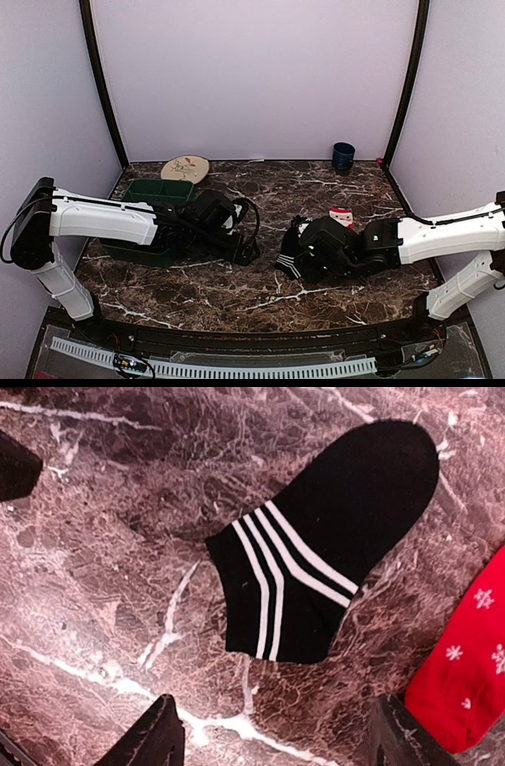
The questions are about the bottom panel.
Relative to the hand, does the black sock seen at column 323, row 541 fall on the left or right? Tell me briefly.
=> Right.
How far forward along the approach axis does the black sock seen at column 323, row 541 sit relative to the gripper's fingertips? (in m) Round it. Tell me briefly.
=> 0.13 m along the approach axis.
